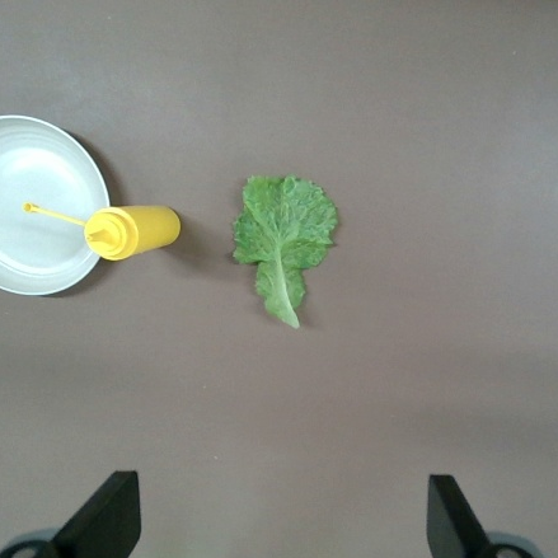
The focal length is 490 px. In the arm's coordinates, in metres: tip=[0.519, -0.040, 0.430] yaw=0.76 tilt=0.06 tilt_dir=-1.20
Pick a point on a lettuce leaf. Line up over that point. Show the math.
Lettuce leaf: pixel (285, 225)
Going straight down, the gripper lands at: (316, 294)
Offset right in the picture: about -0.035 m
Offset up in the picture: about 0.081 m
Picture right, in the arm's axes = (cos(yaw), sin(yaw)) = (cos(0.76), sin(0.76)) = (0.725, 0.689)
Picture up, in the arm's axes = (-sin(yaw), cos(yaw)) = (-0.689, 0.725)
Move = offset right * picture right + offset up * picture up = -0.035 * (0.725, 0.689) + 0.081 * (-0.689, 0.725) = (-0.081, 0.035) m
New position = tip + move = (0.519, -0.040) + (-0.081, 0.035) = (0.438, -0.005) m
Distance to move = sqrt((-0.081)^2 + 0.035^2) = 0.088 m
Lined up before moving (within 0.02 m)? 0.088 >= 0.02, so no
